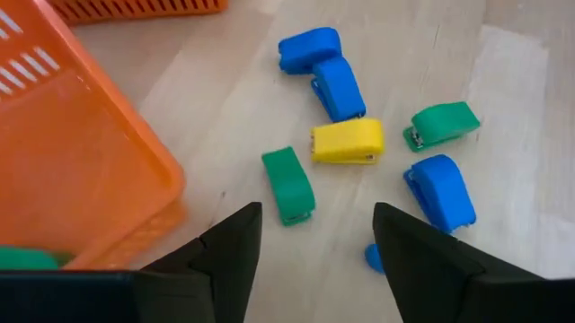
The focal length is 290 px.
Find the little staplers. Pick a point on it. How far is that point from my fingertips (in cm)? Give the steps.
Where the fingertips would meet: pixel (317, 215), depth: about 11.0 cm
Little staplers: pixel (347, 142), depth: about 15.5 cm
Forward = object depth - fingertip depth = 15.5 - 11.0 = 4.5 cm
Right of the fingertips: about 2.0 cm
Down from the fingertips: about -3.1 cm
Total distance = sqrt(forward^2 + right^2 + down^2) = sqrt(4.5^2 + 2.0^2 + (-3.1)^2) = 5.8 cm
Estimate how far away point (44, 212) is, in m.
0.153
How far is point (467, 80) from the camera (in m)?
0.198
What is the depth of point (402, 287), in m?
0.084
